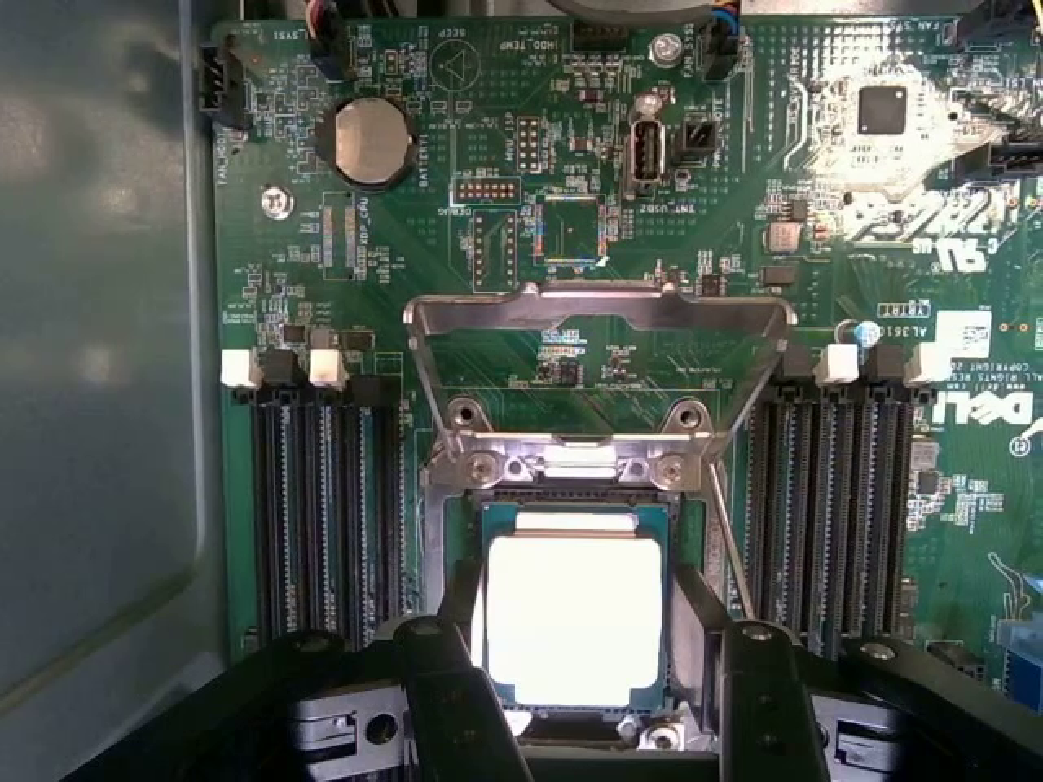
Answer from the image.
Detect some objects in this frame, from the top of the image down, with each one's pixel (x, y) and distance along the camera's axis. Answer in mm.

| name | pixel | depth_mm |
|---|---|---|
| silver screw | [667, 51] | 150 |
| black plastic connector | [222, 90] | 148 |
| silver screw | [646, 105] | 140 |
| black square chip | [882, 109] | 150 |
| green motherboard | [853, 173] | 152 |
| silver screw | [277, 204] | 157 |
| black memory slot | [307, 414] | 157 |
| black memory slot | [905, 424] | 152 |
| black memory slot | [760, 447] | 156 |
| black memory slot | [261, 447] | 158 |
| black memory slot | [843, 450] | 154 |
| silver screw | [481, 466] | 155 |
| silver screw | [670, 470] | 154 |
| black memory slot | [885, 476] | 153 |
| black memory slot | [799, 479] | 155 |
| black memory slot | [861, 497] | 155 |
| black memory slot | [390, 533] | 162 |
| black memory slot | [817, 548] | 157 |
| silver screw | [875, 650] | 100 |

